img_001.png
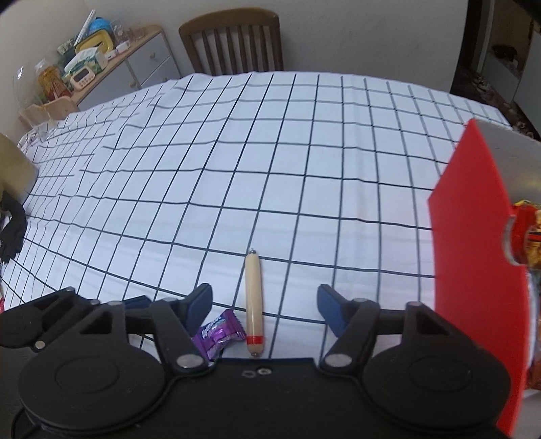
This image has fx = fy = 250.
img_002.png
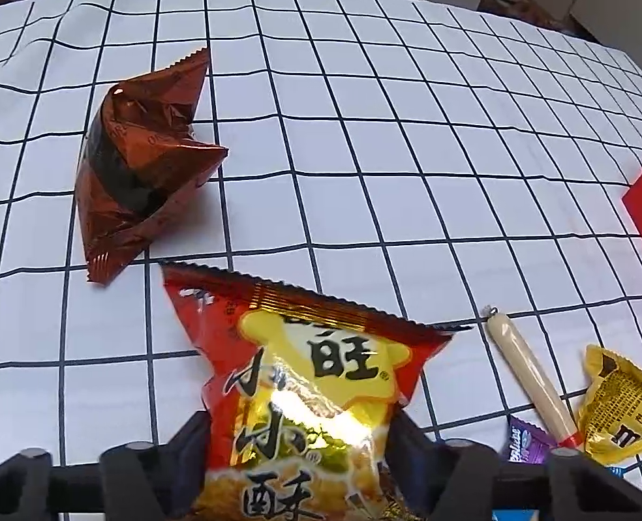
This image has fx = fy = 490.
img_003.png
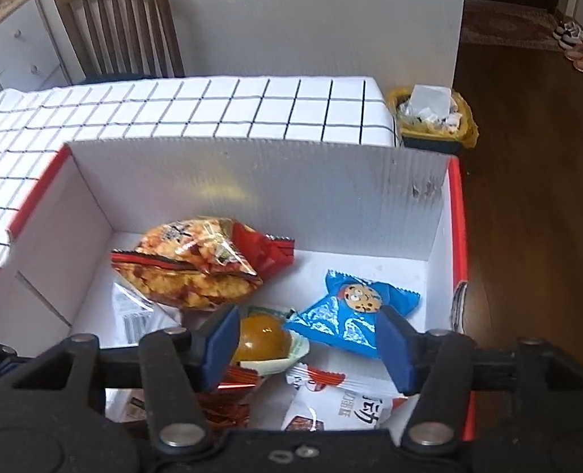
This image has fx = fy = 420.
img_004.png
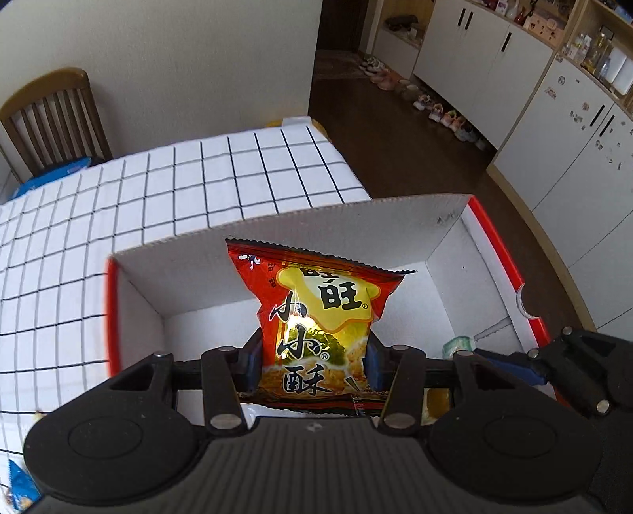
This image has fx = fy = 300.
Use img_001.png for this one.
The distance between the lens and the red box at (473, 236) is 12.4 cm.
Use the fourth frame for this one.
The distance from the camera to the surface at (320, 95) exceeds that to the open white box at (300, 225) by 162.7 cm.
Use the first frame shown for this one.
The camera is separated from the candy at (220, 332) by 18.2 cm.
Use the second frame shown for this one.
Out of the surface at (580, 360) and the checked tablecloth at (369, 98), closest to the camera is the surface at (580, 360).
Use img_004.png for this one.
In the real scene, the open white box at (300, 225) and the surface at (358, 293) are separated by 7.9 cm, point to point.
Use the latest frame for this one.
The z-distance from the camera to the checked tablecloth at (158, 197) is 31.2 cm.
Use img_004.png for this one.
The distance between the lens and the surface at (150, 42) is 62.5 cm.
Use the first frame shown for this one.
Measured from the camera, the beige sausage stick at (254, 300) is 19.2 cm away.
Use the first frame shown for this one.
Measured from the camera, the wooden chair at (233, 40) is 81.7 cm away.
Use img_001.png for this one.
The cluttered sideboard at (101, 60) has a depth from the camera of 56.9 cm.
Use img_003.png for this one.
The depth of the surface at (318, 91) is 46.2 cm.
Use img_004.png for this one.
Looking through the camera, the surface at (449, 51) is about 146.9 cm away.
